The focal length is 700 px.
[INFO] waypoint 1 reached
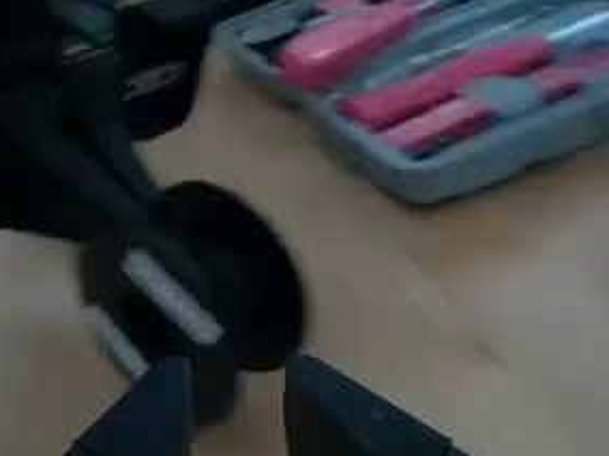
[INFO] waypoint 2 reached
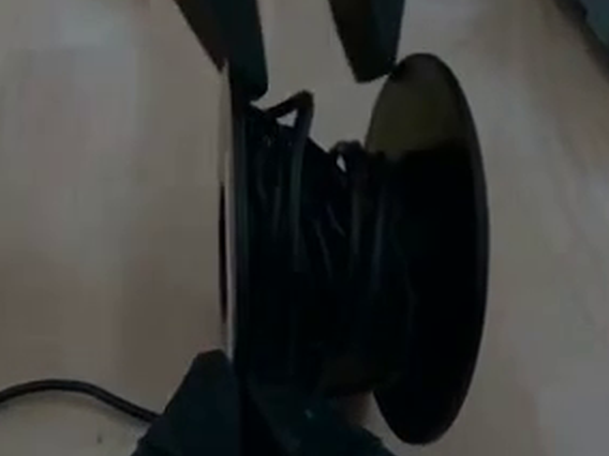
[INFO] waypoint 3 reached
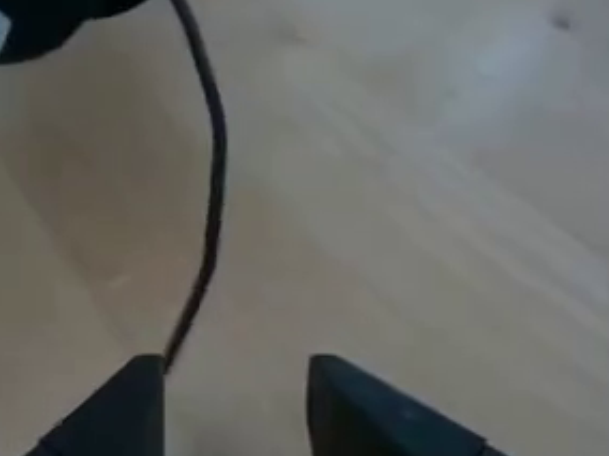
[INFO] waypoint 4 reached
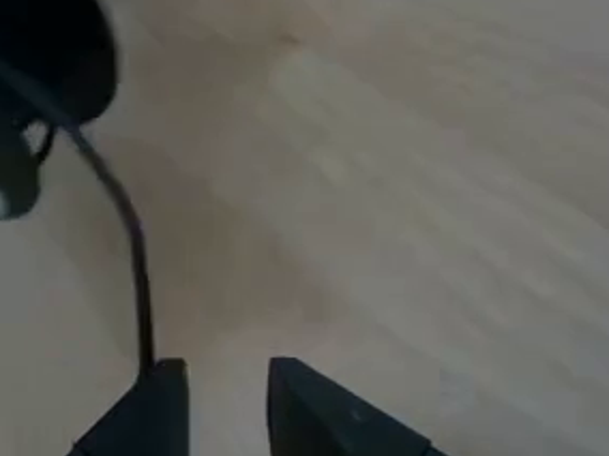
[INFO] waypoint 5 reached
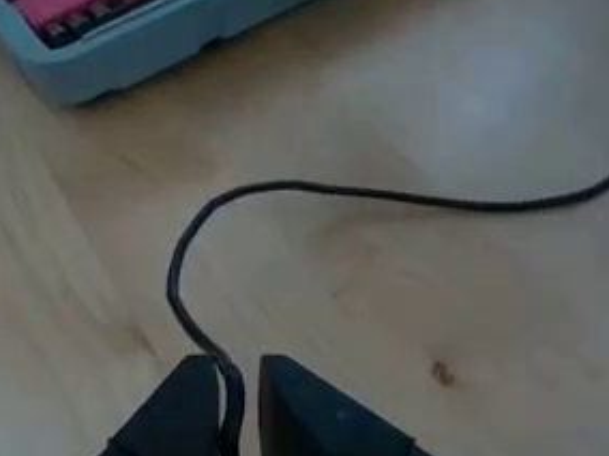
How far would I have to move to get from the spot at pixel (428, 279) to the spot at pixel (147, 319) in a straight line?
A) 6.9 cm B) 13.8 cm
A)
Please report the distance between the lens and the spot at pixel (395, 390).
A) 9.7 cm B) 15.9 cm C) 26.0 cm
B)
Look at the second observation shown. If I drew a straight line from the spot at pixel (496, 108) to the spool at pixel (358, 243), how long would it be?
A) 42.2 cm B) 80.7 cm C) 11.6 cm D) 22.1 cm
C)
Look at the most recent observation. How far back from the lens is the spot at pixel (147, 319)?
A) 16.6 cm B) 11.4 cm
A)
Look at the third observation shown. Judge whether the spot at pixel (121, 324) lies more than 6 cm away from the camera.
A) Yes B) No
A)
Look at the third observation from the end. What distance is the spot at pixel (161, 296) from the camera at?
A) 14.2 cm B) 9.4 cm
A)
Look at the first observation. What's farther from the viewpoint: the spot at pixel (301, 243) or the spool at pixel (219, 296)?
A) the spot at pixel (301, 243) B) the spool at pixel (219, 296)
A)
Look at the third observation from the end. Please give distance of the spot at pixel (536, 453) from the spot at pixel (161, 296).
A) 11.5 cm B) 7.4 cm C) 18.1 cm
B)
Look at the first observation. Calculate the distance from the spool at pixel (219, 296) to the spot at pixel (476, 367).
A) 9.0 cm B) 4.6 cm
A)
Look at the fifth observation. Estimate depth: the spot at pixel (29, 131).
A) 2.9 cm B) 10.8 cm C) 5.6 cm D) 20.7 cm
D)
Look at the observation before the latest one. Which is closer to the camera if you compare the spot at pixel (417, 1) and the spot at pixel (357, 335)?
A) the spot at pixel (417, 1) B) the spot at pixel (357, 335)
B)
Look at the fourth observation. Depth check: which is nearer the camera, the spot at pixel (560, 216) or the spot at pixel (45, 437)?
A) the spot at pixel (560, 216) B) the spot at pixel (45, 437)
A)
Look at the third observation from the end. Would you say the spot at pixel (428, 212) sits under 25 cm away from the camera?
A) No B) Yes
B)
